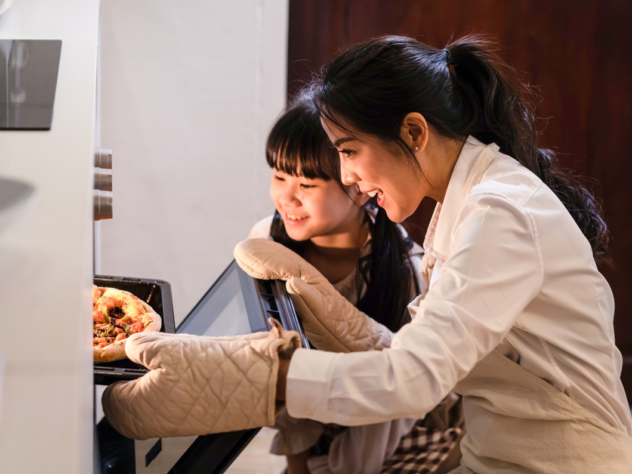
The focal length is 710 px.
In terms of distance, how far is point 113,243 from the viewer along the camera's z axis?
2.26m

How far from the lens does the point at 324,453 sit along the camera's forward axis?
64.0 inches

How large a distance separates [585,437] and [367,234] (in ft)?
2.47

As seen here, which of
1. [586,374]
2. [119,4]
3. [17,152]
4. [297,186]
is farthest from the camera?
[119,4]

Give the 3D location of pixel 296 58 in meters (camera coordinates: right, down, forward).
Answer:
(-0.06, -0.58, 2.32)

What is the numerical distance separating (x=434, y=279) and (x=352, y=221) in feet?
1.63

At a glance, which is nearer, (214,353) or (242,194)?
(214,353)

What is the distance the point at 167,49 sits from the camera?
2.18 metres

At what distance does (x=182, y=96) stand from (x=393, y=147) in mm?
1268

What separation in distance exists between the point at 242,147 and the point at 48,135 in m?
1.52

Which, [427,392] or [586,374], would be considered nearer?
[427,392]

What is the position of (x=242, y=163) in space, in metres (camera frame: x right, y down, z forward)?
(-0.24, -0.23, 2.28)

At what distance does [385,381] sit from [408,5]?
1.77m

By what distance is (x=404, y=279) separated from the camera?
5.14ft

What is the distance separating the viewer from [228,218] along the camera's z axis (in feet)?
7.59

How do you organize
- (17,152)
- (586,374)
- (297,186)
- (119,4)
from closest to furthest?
1. (17,152)
2. (586,374)
3. (297,186)
4. (119,4)

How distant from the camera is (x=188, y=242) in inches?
90.9

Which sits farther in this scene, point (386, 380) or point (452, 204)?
point (452, 204)

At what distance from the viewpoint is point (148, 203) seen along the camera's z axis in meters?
2.26

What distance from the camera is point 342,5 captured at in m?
2.27

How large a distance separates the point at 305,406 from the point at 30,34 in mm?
867

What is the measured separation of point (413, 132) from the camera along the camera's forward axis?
3.63 ft

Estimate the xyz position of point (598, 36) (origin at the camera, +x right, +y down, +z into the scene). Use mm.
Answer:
(927, -657, 2345)
